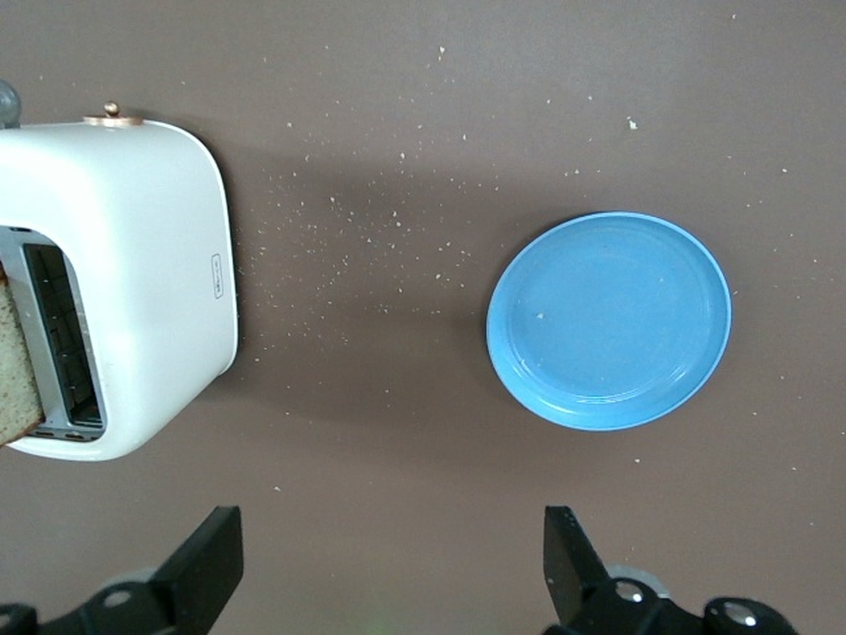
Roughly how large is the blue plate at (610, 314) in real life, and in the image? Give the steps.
Real size: about 19.6 cm
Edges: (488, 320), (730, 320)
Size in pixels = 730 - 488 = 242 px
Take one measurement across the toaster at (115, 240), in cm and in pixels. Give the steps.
Real size: about 25.3 cm
Edges: (109, 103), (126, 452)
Size in pixels = sqrt((126 - 109)^2 + (452 - 103)^2) = 349 px
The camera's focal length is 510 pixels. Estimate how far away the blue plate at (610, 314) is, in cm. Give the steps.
Distance from the camera = focal length * real size / size in pixels = 510 * 19.6 / 242 = 41.3 cm
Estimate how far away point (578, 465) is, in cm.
51.2
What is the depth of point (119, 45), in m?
0.402
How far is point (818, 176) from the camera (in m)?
0.389
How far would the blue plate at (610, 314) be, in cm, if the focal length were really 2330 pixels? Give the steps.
Distance from the camera = focal length * real size / size in pixels = 2330 * 19.6 / 242 = 188.7 cm
